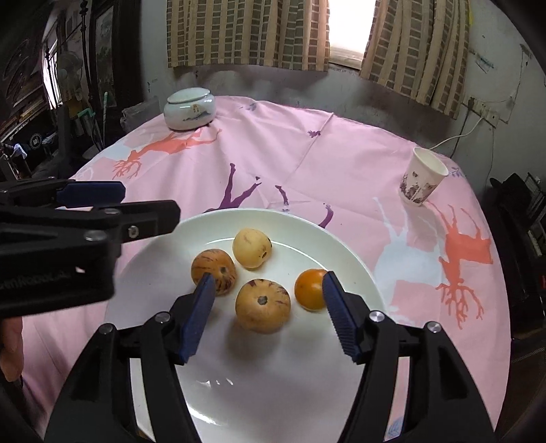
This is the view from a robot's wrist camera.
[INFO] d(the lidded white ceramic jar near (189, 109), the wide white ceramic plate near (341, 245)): 16.8 inches
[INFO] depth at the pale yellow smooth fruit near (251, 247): 7.6 inches
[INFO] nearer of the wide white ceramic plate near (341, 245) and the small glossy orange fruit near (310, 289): The small glossy orange fruit
